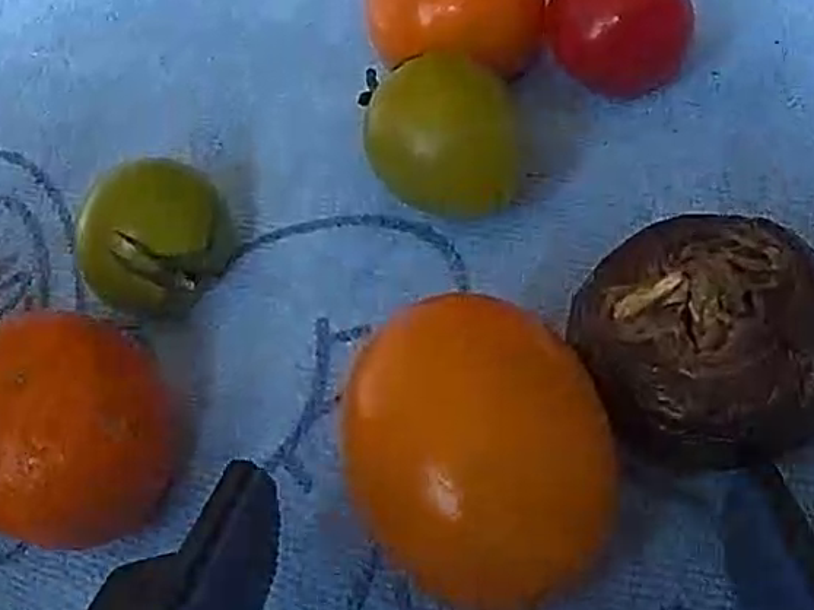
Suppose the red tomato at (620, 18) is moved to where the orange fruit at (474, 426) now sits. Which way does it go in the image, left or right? left
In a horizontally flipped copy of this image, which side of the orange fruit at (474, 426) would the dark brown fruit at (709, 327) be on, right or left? left
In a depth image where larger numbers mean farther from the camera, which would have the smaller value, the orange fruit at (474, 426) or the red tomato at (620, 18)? the orange fruit
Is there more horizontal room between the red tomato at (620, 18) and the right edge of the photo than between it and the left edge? no
